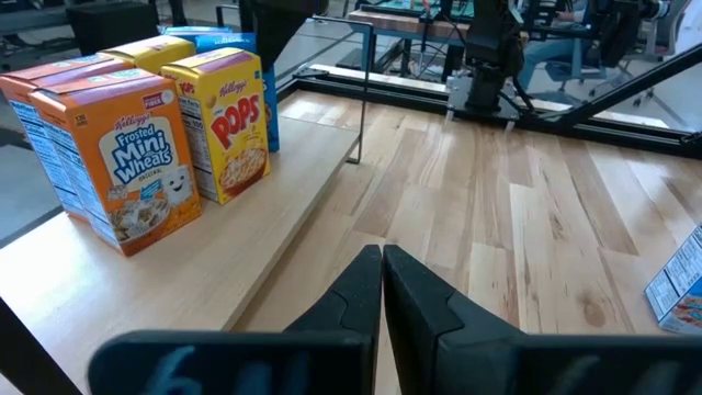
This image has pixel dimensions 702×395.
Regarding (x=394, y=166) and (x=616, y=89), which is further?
(x=616, y=89)

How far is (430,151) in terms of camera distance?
55.1cm

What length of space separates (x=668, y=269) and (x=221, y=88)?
0.414 metres

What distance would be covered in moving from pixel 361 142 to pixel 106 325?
1.339 feet

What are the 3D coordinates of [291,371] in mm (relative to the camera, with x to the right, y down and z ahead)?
(-6, 17, 36)

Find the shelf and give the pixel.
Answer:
(297, 187)

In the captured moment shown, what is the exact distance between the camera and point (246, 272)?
0.893 ft

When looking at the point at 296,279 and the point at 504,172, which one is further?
the point at 504,172

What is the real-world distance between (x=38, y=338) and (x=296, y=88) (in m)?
0.609

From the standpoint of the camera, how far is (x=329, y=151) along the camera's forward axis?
0.436 meters

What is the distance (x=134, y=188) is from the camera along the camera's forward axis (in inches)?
10.14

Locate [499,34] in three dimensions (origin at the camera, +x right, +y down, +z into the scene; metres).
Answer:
(0.226, -0.257, 0.544)

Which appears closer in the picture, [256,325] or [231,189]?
[256,325]

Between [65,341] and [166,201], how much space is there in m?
0.114

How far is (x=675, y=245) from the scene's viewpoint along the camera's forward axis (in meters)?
0.403

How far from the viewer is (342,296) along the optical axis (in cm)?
7.1

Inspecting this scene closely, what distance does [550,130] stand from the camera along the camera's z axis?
0.640m

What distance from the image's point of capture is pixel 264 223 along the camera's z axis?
1.053ft
